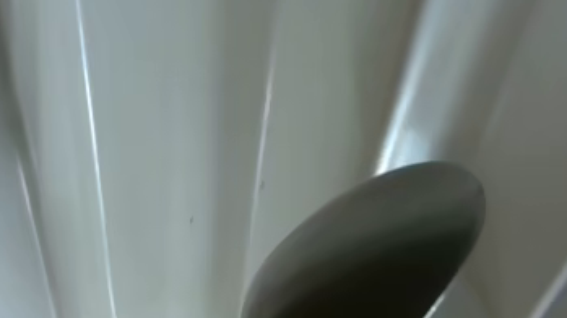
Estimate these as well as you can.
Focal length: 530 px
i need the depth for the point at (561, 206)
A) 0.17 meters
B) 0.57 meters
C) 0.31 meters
A

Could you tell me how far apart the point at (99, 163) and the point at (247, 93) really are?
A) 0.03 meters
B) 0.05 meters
B

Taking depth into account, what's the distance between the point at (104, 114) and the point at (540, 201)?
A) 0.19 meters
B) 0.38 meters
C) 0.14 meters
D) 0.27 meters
C

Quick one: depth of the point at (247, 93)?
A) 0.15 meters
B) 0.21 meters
A

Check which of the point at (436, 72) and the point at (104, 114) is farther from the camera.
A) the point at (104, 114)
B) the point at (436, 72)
B

